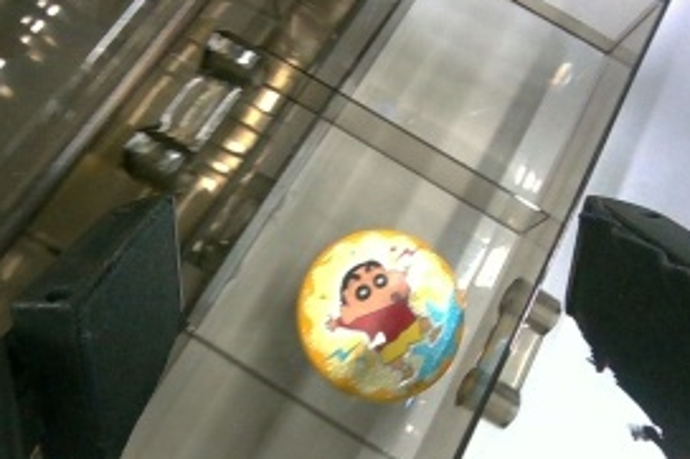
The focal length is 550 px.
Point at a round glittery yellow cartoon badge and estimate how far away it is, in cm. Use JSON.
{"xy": [379, 297], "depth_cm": 14.1}
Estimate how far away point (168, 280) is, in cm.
8.7
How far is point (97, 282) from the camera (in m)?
0.065
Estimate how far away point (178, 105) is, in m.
0.104
